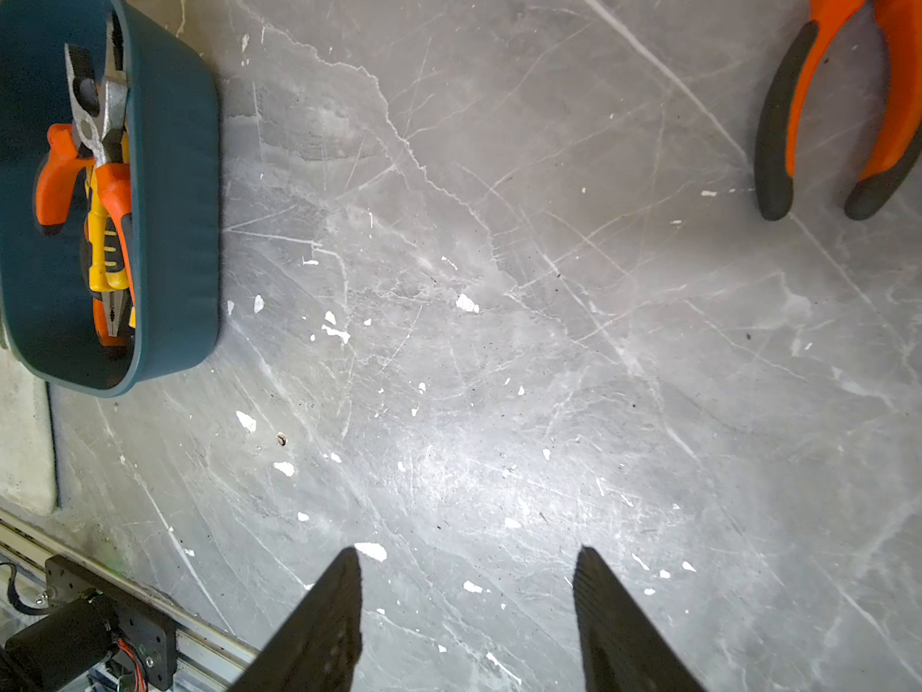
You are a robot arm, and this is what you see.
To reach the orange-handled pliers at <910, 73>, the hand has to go right.
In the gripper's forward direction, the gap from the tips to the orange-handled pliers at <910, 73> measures 12 cm.
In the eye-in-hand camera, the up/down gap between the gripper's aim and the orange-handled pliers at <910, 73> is 11 cm up.
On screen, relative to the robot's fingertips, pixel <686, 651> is lower.
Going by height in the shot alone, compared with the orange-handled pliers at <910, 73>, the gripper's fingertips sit lower.
